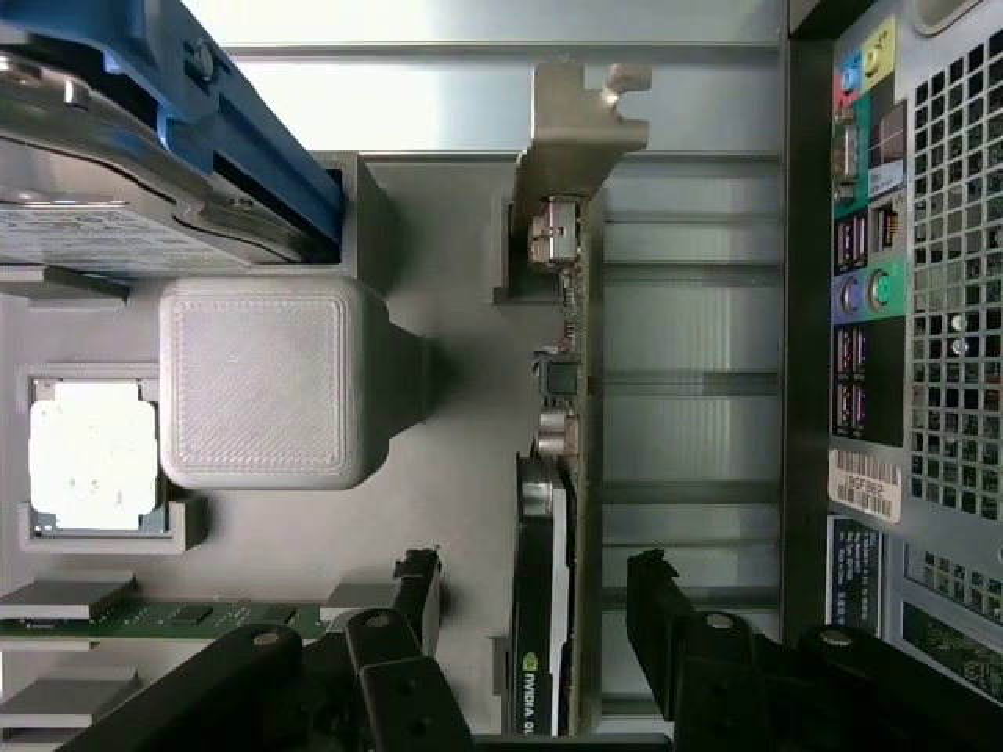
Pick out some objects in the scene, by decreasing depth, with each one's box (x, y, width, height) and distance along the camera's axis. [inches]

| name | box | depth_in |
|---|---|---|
| green RAM module | [0, 598, 328, 44] | 8.2 |
| hard drive | [0, 0, 342, 279] | 3.7 |
| gray plastic box | [160, 274, 265, 216] | 3.2 |

